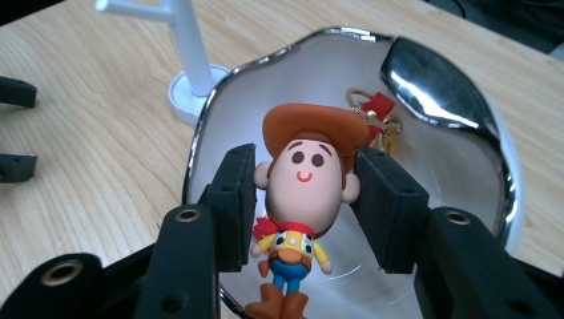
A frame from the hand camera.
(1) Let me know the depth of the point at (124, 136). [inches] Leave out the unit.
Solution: 9.4
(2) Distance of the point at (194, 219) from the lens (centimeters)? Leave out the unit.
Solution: 6.7
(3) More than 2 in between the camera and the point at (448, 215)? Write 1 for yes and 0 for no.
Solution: 1
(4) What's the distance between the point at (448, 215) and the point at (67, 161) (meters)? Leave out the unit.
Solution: 0.263
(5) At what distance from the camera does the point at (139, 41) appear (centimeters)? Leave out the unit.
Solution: 30.5
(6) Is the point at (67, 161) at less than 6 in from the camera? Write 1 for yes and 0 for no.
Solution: 0
